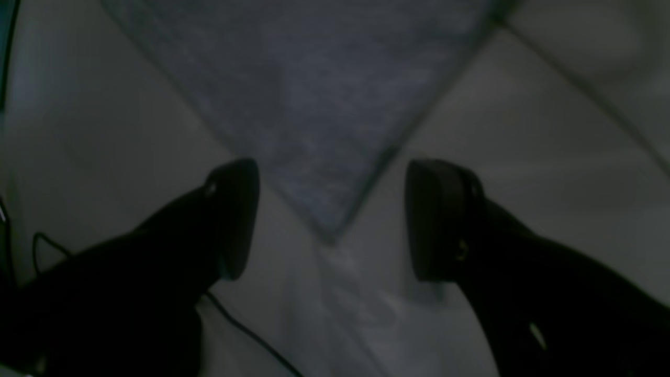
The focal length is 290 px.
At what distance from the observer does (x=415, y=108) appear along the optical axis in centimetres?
11.7

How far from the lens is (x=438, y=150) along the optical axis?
0.12 m

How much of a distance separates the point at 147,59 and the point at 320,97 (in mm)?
137

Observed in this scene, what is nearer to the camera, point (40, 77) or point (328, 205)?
point (328, 205)

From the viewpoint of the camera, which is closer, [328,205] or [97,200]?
[328,205]

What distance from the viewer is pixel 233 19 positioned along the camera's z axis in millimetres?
151

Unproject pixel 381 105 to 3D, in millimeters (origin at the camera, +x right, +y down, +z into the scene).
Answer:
(18, -37, 123)

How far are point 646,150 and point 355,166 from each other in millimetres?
101

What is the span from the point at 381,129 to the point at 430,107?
0.02 meters

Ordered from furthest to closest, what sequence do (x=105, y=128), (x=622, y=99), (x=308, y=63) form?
(x=105, y=128) → (x=308, y=63) → (x=622, y=99)

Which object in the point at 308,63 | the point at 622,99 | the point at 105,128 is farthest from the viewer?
the point at 105,128

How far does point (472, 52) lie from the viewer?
4.04 inches

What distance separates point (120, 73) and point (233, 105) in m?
0.12

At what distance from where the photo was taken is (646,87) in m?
0.08

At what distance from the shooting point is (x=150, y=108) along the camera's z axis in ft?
0.65

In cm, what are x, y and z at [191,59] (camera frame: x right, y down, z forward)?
(-9.0, -7.9, 17.1)

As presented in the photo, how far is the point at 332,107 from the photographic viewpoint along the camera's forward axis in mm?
135

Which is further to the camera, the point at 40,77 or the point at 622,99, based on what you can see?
the point at 40,77

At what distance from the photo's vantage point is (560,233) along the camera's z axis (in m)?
0.10

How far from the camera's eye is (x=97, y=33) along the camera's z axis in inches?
8.21

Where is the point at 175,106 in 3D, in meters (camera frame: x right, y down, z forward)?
(-0.109, -0.056, 0.186)

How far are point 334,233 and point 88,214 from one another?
28.8 centimetres
